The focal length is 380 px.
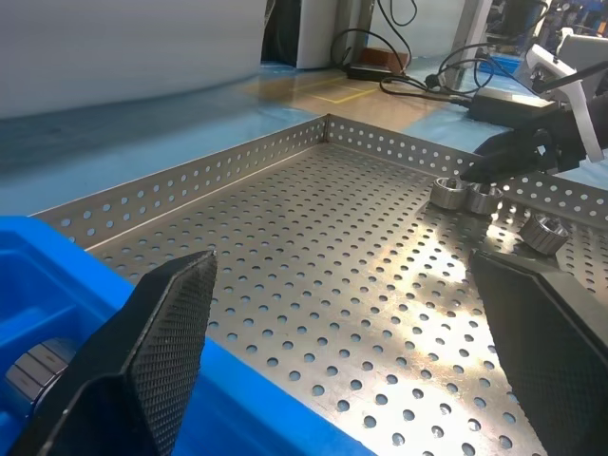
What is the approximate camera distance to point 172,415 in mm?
71

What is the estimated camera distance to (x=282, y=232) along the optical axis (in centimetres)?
31.7

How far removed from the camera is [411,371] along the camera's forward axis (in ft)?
0.670

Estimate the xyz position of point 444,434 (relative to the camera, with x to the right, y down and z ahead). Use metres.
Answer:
(0.067, 0.097, 0.174)

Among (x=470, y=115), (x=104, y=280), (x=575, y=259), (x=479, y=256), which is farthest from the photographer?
(x=470, y=115)

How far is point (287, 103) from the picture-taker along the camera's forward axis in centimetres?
66.2

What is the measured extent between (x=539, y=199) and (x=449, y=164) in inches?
4.01

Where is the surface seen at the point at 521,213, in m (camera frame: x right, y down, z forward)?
(0.227, -0.019, 0.384)

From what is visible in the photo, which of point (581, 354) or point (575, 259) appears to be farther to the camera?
point (575, 259)

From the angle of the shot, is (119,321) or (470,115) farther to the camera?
(470,115)

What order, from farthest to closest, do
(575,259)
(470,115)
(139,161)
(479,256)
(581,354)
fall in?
(470,115), (139,161), (575,259), (479,256), (581,354)

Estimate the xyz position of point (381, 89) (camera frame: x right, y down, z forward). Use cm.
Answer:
(17.9, -32.5, 84.8)

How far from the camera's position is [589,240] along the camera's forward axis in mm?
346

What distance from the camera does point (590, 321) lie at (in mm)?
63

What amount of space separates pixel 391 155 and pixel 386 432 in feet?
1.197

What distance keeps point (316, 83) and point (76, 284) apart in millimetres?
765

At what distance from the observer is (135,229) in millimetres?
294

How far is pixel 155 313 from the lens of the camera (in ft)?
0.226

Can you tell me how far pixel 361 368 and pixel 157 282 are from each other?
0.154m

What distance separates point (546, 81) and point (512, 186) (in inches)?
4.95

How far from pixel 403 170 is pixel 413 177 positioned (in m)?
0.020

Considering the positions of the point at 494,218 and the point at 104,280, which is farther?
the point at 494,218

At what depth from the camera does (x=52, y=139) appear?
1.366 feet
